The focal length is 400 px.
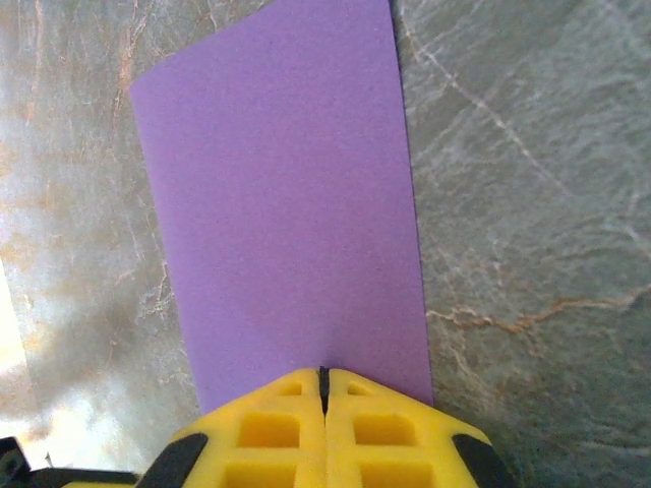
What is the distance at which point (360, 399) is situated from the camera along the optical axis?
76 millimetres

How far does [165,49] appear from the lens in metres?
0.12

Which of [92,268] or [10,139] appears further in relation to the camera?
[10,139]

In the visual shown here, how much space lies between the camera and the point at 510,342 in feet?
0.20

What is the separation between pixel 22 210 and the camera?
0.34m

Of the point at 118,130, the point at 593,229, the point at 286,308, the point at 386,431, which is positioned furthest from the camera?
the point at 118,130

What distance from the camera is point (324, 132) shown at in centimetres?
8.1

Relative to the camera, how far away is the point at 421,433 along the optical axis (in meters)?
0.07

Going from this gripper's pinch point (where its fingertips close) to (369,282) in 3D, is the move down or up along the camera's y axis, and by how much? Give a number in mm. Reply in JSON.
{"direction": "up", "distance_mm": 27}

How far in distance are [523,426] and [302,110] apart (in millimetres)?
71

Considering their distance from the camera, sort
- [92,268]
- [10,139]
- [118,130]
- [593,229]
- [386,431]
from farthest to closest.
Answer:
[10,139] > [92,268] > [118,130] > [386,431] > [593,229]

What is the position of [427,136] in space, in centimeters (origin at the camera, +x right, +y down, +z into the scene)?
(1.6, -1.7, 6.6)

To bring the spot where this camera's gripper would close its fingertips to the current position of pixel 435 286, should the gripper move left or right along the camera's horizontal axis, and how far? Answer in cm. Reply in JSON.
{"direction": "right", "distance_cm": 1.8}

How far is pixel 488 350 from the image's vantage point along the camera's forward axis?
6.5 cm

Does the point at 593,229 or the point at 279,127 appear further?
the point at 279,127

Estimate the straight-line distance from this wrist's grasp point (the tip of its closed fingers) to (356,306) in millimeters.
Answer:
24

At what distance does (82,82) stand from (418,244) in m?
0.18

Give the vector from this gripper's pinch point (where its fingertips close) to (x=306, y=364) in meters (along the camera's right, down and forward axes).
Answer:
(-0.006, -0.004, 0.006)

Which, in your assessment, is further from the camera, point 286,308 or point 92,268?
point 92,268

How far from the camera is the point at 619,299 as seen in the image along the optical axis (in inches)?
2.01

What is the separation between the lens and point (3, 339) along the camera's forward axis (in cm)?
57.8

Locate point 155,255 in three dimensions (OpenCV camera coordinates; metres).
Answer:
(-0.068, 0.006, 0.155)

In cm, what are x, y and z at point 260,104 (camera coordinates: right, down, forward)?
(-1.6, -3.2, 9.3)

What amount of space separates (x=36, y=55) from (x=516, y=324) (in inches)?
10.99

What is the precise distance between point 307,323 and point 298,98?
0.05 meters

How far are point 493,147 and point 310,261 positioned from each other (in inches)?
1.85

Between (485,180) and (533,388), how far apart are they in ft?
0.11
